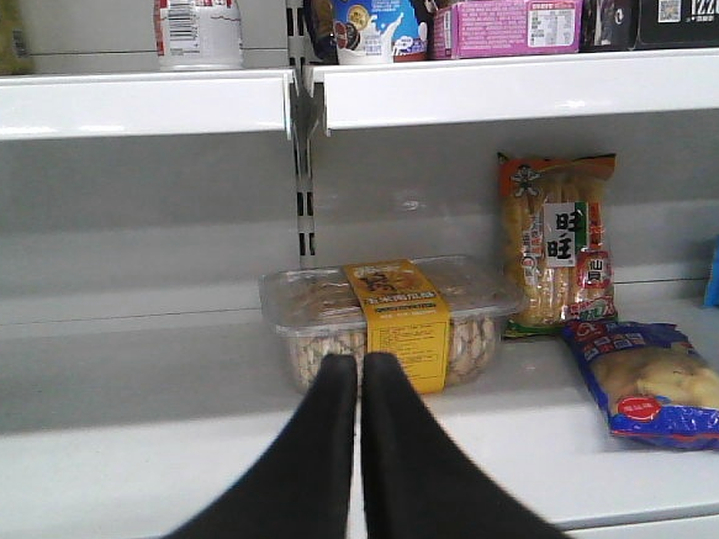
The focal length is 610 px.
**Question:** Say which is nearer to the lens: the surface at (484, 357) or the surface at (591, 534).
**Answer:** The surface at (591, 534).

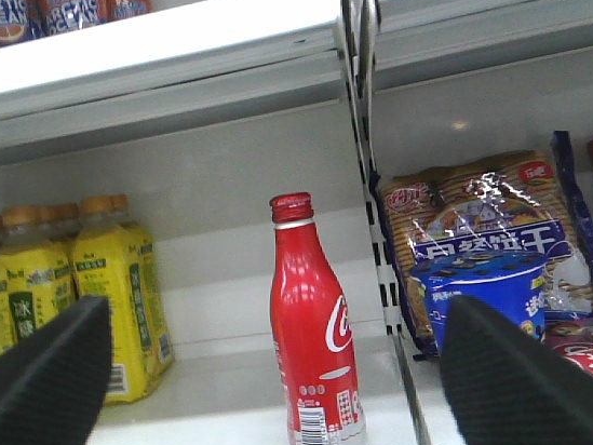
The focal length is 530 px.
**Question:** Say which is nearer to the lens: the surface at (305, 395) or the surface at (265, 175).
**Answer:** The surface at (305, 395).

